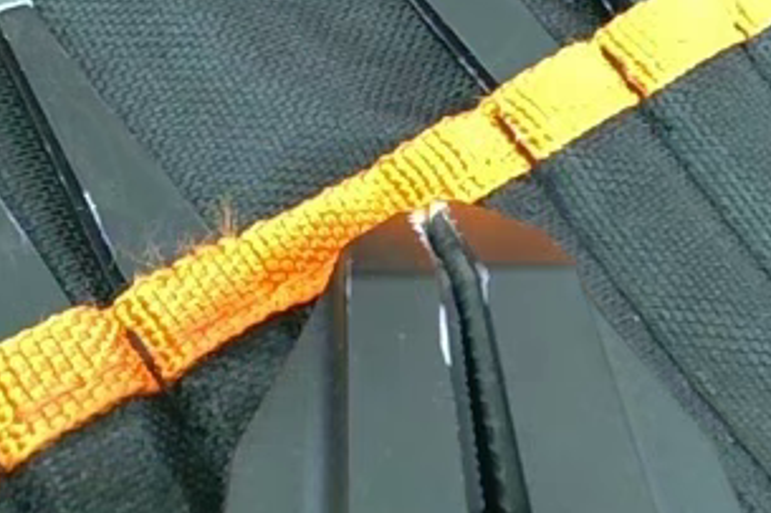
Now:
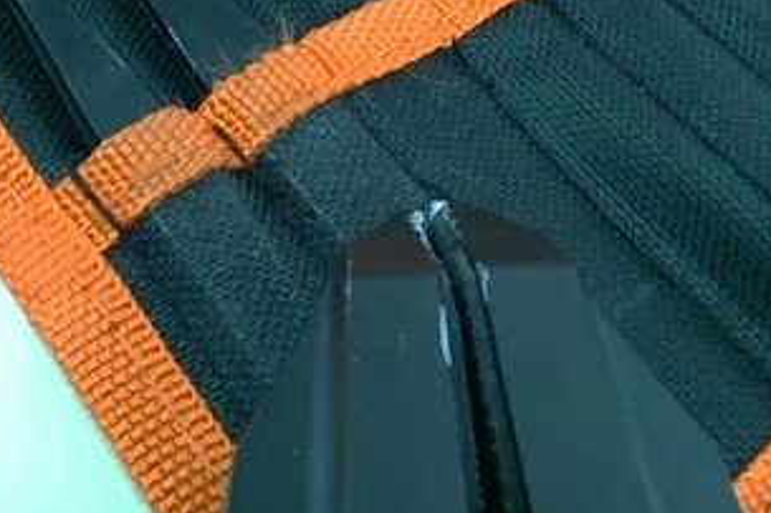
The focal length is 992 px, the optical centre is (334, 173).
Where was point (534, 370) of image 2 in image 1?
on the gripper
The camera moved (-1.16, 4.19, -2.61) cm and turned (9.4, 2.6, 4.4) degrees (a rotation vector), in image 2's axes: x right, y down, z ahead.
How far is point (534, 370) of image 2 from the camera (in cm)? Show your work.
In image 1: it moves with the camera, so can't triangulate
Depth by eye ~ 6.8 cm
